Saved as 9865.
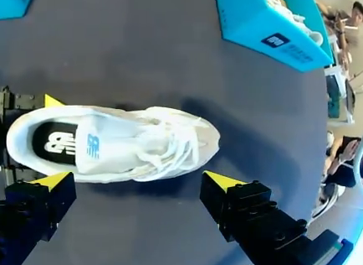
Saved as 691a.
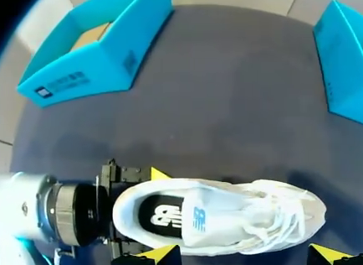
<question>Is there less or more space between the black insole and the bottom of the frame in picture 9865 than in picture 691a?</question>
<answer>more</answer>
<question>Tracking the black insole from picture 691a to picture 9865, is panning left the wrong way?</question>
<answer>no</answer>
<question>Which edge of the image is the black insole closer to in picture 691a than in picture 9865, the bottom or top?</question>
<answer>bottom</answer>
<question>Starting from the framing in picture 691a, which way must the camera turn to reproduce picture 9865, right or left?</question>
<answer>right</answer>
